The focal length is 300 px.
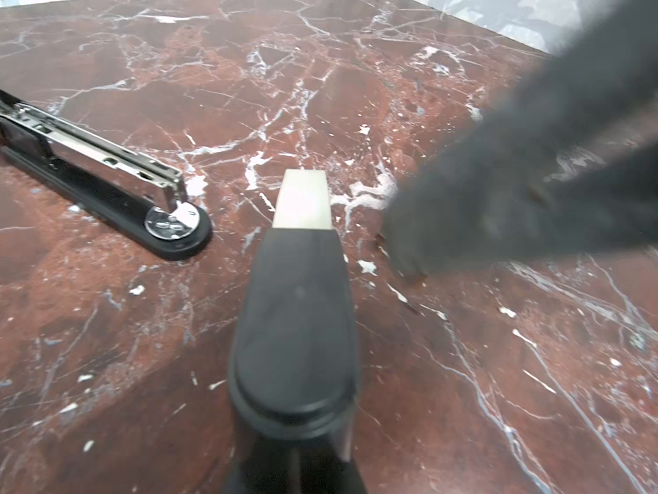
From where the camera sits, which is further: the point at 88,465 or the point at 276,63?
the point at 276,63

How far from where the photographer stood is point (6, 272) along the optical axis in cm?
13.6

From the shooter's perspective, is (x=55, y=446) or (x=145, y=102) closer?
(x=55, y=446)

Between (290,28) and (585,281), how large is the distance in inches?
16.00

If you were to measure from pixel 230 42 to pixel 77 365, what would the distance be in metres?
0.352

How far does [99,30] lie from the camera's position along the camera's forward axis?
0.309 m

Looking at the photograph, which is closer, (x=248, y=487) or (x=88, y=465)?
(x=248, y=487)

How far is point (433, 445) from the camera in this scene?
132mm

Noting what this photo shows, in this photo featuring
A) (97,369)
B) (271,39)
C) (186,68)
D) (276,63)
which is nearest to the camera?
(97,369)

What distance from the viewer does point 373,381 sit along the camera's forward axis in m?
0.143

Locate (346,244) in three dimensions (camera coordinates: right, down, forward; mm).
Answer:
(10, -1, 190)

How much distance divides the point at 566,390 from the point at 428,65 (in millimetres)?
360

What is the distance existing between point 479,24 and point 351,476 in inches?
27.95

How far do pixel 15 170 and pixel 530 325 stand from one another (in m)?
0.329

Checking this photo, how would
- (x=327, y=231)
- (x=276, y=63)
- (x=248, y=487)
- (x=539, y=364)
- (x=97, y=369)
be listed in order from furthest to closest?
(x=276, y=63), (x=539, y=364), (x=97, y=369), (x=327, y=231), (x=248, y=487)

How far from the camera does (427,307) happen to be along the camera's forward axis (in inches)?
6.86

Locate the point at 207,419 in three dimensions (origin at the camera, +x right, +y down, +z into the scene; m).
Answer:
(-0.051, 0.067, 0.119)

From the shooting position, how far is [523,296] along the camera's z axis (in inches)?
7.59

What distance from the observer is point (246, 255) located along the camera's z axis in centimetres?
17.1

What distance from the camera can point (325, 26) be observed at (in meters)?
0.423

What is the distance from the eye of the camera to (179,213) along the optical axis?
16.6cm

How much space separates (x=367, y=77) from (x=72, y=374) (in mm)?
354

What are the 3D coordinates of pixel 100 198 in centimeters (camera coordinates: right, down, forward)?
(-13.7, -2.7, 16.6)
